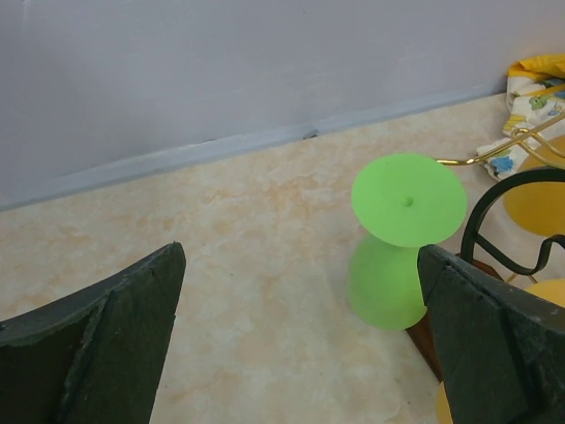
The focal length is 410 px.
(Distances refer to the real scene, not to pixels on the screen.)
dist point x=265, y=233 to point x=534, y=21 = 0.520 m
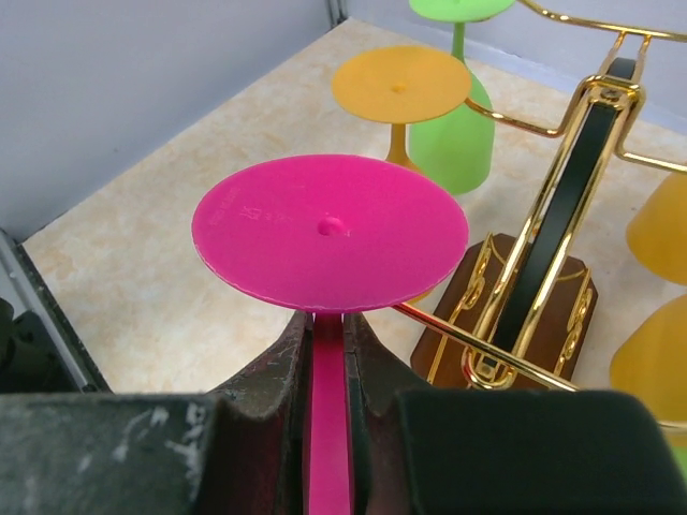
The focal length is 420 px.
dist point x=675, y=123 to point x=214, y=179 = 0.633 m
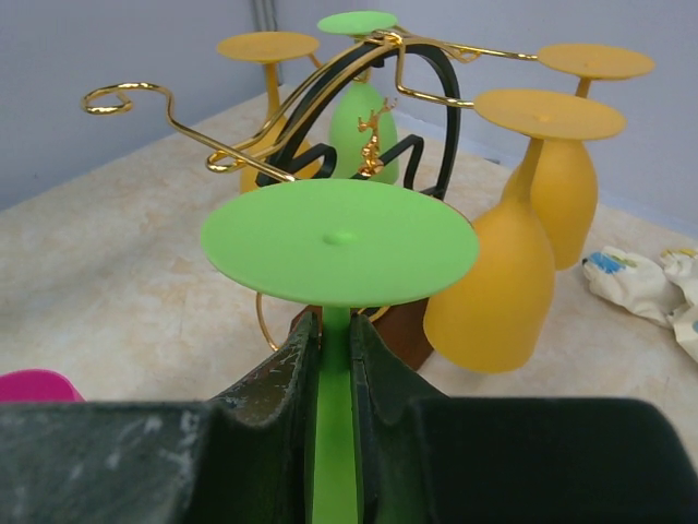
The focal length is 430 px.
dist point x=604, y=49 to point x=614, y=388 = 0.295 m
